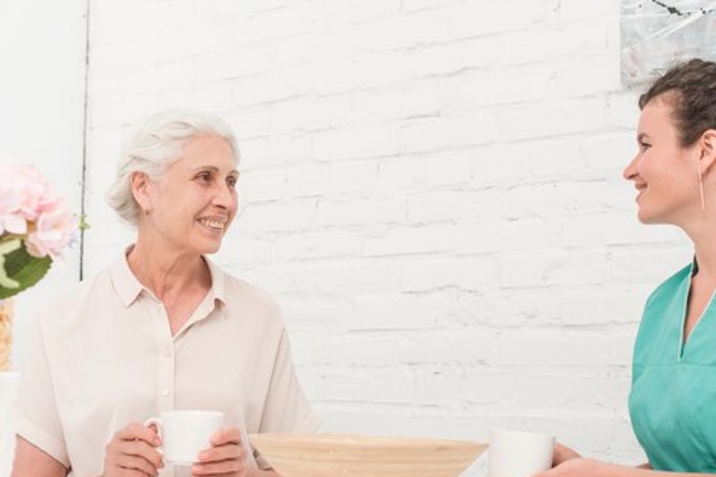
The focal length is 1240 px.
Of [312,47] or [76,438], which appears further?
[312,47]

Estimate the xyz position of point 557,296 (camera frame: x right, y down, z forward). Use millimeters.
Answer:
(394, 116, 2449)

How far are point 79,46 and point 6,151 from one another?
356mm

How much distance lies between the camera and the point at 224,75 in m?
3.06

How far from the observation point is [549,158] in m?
2.49

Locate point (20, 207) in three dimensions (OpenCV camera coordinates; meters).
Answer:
(-0.35, -0.03, 1.31)

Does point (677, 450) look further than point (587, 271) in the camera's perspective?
No

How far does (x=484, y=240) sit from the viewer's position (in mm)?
2579

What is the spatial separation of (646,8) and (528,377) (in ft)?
2.48

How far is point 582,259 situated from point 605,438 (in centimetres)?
35

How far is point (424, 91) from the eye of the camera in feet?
8.87

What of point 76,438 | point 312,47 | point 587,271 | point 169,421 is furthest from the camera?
point 312,47

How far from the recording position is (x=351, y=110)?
2813 millimetres

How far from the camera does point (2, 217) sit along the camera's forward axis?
130 cm

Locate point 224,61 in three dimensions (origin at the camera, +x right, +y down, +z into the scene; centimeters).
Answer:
(-33, -44, 307)

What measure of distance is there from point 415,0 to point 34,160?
116cm

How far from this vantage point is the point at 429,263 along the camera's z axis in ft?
8.71

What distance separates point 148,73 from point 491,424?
1360 mm

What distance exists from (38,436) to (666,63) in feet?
4.30

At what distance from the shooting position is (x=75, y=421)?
2.04m

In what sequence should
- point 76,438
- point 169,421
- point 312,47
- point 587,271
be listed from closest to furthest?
point 169,421, point 76,438, point 587,271, point 312,47

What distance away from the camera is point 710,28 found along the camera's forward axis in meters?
2.26

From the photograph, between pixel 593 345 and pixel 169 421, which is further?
pixel 593 345
